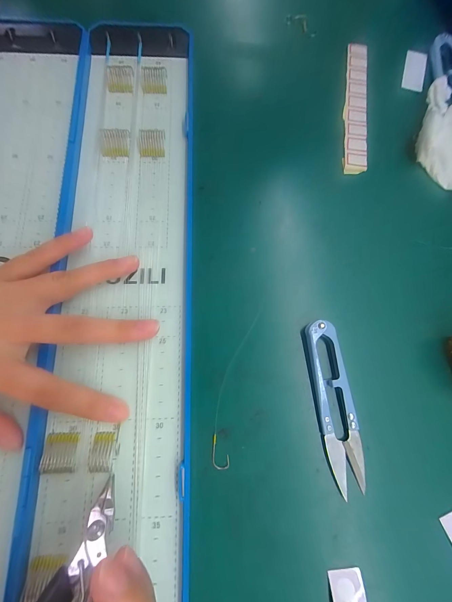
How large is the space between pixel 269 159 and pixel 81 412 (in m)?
0.52

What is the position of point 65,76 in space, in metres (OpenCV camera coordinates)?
(-0.135, -0.190, 0.223)

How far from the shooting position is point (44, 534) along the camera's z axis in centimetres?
14.4

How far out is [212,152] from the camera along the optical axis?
489 millimetres

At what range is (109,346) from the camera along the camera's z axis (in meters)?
0.17

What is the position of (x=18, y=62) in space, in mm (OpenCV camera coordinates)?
(-176, -202, 223)

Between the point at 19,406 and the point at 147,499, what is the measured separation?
9.5 centimetres

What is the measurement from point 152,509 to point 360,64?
0.37 meters

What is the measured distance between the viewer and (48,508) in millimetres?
147

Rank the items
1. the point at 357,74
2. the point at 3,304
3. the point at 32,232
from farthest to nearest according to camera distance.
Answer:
1. the point at 357,74
2. the point at 32,232
3. the point at 3,304

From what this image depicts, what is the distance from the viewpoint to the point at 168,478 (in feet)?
0.50

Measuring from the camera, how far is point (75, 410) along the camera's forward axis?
0.15m

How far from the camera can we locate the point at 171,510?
0.15 m

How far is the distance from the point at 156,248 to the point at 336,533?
0.21m

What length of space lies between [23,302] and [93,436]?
3.44 inches

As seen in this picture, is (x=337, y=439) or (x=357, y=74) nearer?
(x=337, y=439)

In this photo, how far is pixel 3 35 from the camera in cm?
22.3

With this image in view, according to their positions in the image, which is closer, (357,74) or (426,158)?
(426,158)

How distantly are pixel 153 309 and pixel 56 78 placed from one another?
0.22 metres

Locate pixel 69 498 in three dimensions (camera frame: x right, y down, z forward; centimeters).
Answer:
(-8.8, 11.2, 14.9)

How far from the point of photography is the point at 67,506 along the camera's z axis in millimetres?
148

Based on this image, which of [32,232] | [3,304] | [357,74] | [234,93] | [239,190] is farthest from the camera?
[239,190]

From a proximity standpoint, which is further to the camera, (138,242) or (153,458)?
(138,242)
